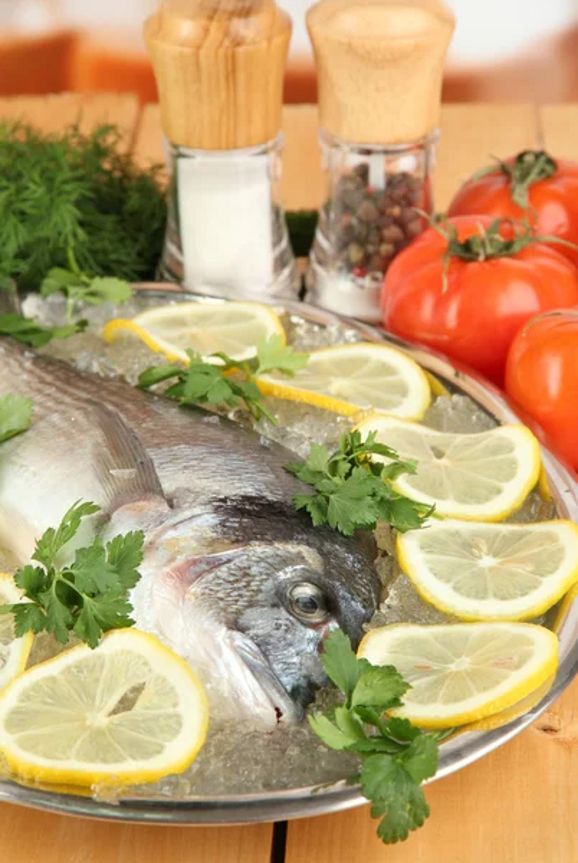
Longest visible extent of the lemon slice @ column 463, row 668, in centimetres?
5.9 centimetres
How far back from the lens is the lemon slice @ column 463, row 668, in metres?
0.523 metres
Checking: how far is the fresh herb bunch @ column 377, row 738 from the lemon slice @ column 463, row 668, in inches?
1.5 inches
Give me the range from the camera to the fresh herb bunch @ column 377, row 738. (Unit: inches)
19.8 inches
